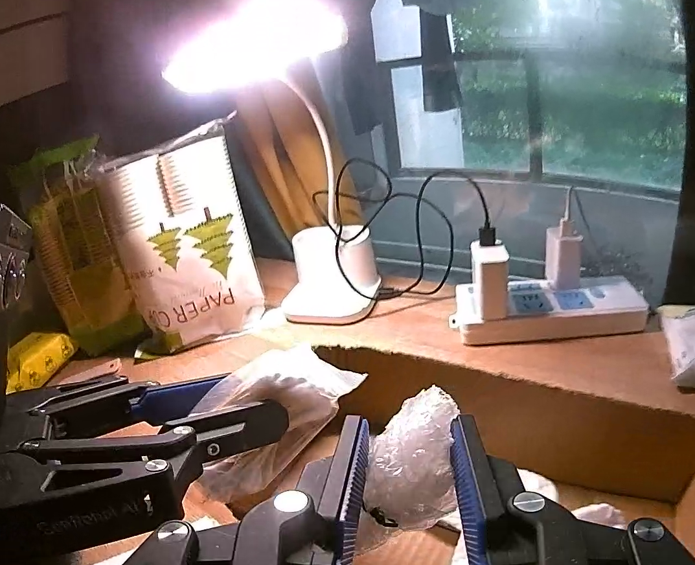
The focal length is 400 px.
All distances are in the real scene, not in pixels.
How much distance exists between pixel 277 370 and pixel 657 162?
1.571ft

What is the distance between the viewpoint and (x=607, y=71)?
34.4cm

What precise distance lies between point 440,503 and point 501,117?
18.25 inches

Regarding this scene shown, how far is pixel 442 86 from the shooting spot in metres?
0.462

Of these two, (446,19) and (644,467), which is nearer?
(644,467)

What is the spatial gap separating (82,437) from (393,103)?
50.4cm

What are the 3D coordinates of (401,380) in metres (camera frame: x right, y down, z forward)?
(0.034, 0.061, 0.245)

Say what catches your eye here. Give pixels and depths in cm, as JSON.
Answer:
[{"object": "open brown cardboard box", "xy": [641, 436], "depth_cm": 15.8}]

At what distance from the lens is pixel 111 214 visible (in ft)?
1.173

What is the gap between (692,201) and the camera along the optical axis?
33.7 cm

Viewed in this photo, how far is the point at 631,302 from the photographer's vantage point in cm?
31.2

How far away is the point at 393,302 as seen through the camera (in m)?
0.437

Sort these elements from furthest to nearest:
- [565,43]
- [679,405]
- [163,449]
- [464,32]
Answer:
[464,32], [565,43], [679,405], [163,449]

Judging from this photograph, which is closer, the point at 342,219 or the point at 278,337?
the point at 278,337

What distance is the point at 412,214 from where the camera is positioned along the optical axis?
0.468 meters

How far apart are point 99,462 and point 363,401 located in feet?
0.637

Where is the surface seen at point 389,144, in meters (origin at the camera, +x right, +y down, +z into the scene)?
(0.053, -0.191, 0.527)

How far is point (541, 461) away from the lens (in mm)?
200
